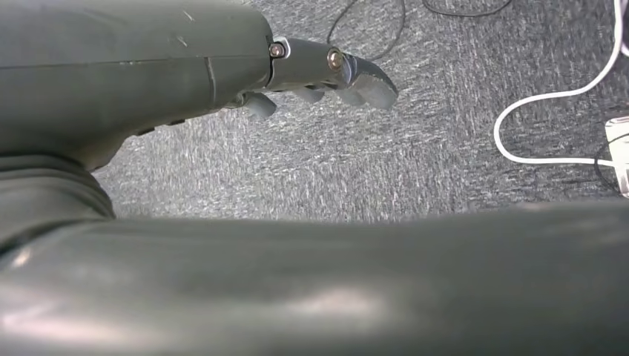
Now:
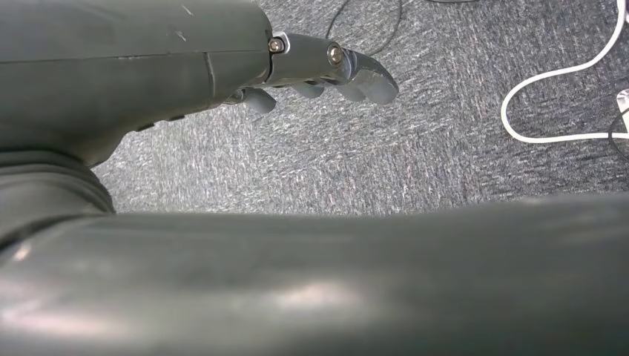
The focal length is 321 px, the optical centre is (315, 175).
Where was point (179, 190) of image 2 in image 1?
[170, 179]
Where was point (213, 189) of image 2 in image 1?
[205, 180]
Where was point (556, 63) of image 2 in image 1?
[551, 86]
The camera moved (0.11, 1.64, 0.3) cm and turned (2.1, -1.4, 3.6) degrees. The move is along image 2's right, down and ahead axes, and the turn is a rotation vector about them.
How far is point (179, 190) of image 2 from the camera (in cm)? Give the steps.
In image 1: (170, 179)
Lens distortion: small
With the camera's turn undone = (170, 179) rotated by (-2.1, 1.4, -3.6) degrees = (180, 199)
Shift in y = 199 - 190 = 9 px, too small to triangulate
Estimated depth ≈ 58.8 cm
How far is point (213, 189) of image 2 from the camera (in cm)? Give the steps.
In image 1: (205, 180)
Lens distortion: small
With the camera's turn undone = (205, 180) rotated by (-2.1, 1.4, -3.6) degrees = (214, 198)
Shift in y = 198 - 189 = 9 px, too small to triangulate
Estimated depth ≈ 53.5 cm
